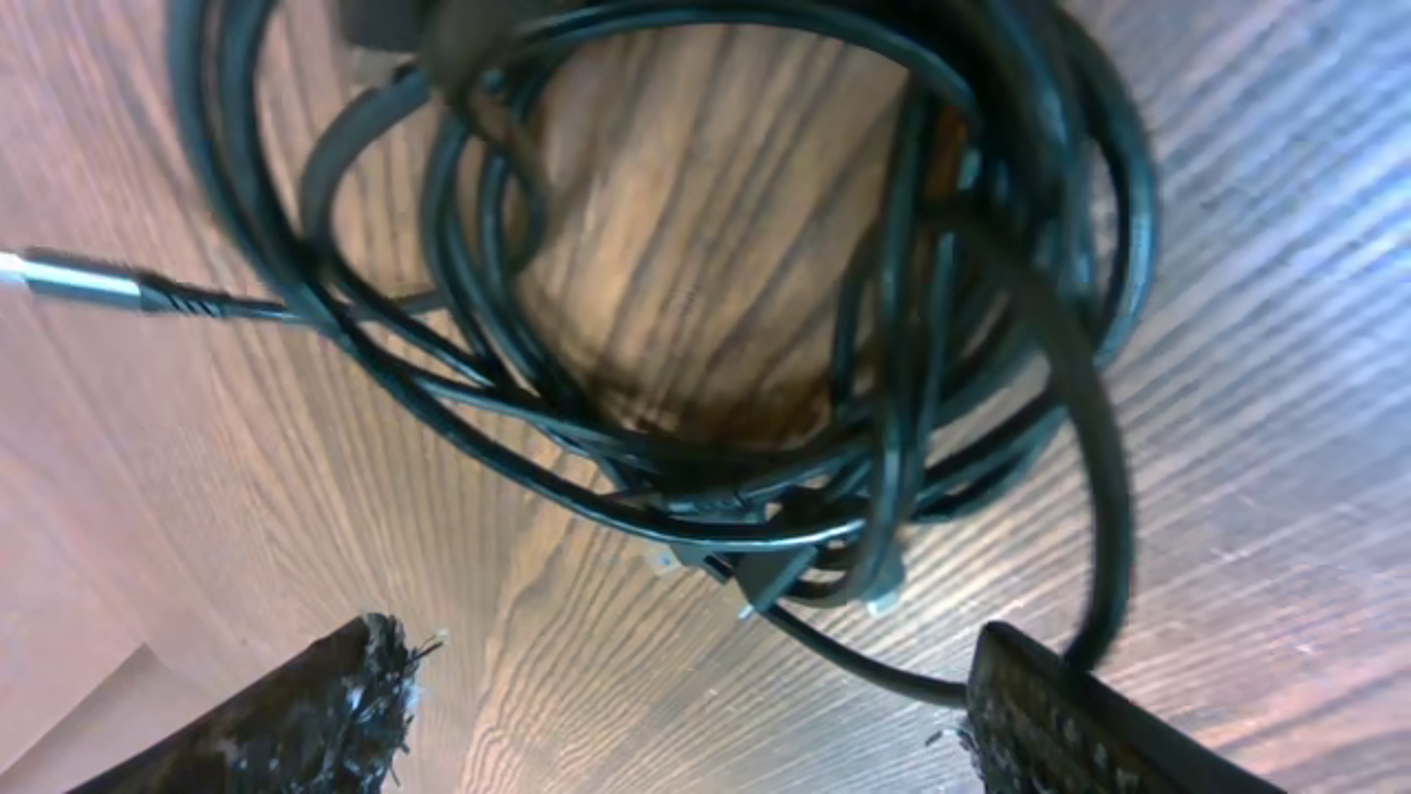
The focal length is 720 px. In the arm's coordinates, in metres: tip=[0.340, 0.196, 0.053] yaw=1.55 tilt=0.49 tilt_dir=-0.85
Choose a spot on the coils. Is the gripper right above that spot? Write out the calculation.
Coils: pixel (728, 331)
Going straight down, the gripper lands at: (821, 365)
Offset right in the picture ≈ -0.019 m
Offset up in the picture ≈ 0.002 m
Picture right, in the arm's axes = (cos(yaw), sin(yaw)) = (cos(1.55), sin(1.55)) = (0.021, 1.000)
Picture up, in the arm's axes = (-sin(yaw), cos(yaw)) = (-1.000, 0.021)
Move = offset right × picture right + offset up × picture up = -0.019 × (0.021, 1.000) + 0.002 × (-1.000, 0.021) = (-0.002, -0.019) m
Target = tip + move = (0.340, 0.196) + (-0.002, -0.019) = (0.338, 0.177) m
Distance to move = √((-0.002)² + (-0.019)²) = 0.019 m
Lined up (within 0.02 m)? 0.019 < 0.02, so yes
